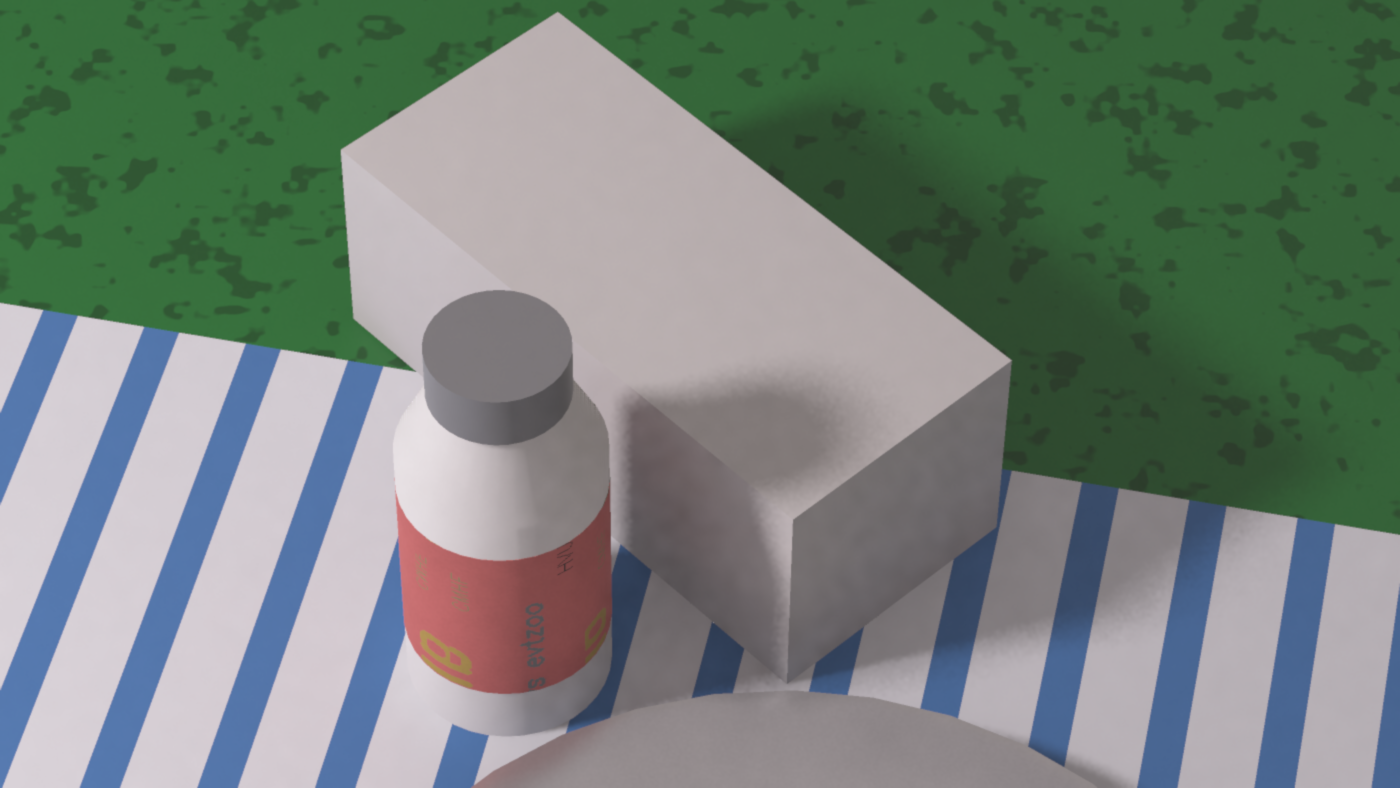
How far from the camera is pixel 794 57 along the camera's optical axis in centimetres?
108.2

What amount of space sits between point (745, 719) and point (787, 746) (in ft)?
0.04

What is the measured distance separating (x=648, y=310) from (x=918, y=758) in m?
0.11

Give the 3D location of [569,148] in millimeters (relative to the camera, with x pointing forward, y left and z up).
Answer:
(983, 29, 54)

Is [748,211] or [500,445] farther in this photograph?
[748,211]

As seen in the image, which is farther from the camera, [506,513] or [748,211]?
[748,211]

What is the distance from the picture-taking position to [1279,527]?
986 millimetres

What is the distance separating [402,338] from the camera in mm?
1010

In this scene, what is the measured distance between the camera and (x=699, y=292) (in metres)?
0.95

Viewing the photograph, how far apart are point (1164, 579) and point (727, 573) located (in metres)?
0.10

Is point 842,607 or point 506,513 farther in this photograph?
point 842,607

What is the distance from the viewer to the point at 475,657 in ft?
3.04

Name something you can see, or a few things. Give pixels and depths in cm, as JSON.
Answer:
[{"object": "block", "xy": [693, 337], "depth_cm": 94.7}]

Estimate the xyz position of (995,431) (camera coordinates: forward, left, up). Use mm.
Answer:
(957, -64, -8)

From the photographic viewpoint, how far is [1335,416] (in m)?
1.01

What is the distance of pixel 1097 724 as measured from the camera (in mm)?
950

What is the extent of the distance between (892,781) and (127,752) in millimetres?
162

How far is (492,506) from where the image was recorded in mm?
892
